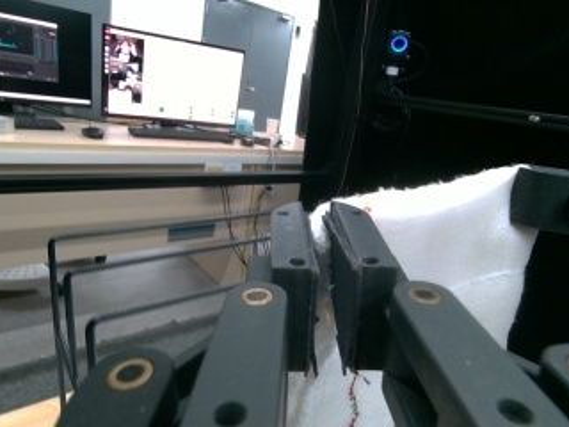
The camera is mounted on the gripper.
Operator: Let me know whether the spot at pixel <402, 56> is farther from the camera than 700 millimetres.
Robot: yes
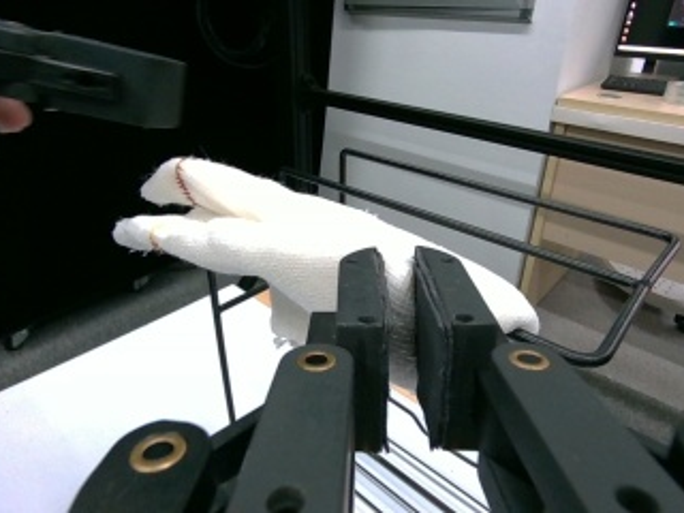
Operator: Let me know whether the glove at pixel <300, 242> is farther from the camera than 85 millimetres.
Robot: yes
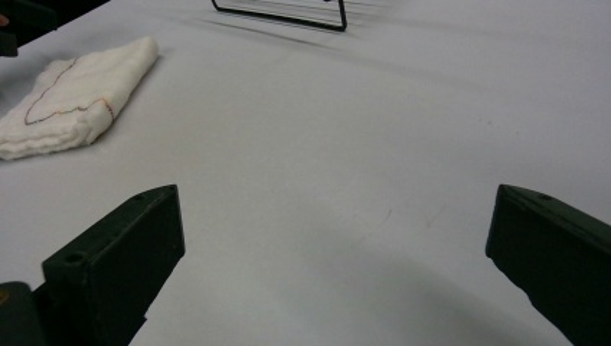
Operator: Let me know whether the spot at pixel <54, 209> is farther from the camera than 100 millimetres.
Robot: yes
